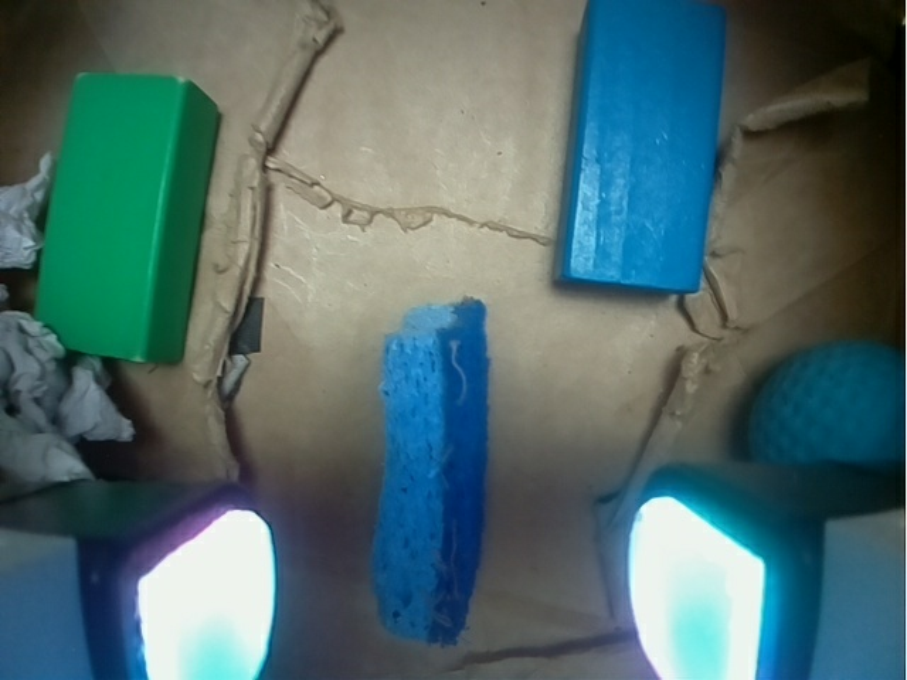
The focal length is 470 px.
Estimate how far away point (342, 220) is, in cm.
11.0
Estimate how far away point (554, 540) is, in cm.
11.5
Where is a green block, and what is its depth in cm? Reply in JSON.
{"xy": [124, 216], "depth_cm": 9.4}
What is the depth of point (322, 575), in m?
0.118
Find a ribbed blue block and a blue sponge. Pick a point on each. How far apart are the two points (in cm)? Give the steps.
Ribbed blue block: at (641, 140), depth ≈ 9.3 cm
Blue sponge: at (432, 466), depth ≈ 8.9 cm
Difference in the image plane ≈ 7.7 cm
Depth difference = 9.3 − 8.9 = 0.4 cm
Straight-line distance = √(difference in the image plane² + depth difference²) = √(7.7² + 0.4²) = 7.7 cm
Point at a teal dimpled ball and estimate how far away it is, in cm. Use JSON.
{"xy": [829, 404], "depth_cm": 8.3}
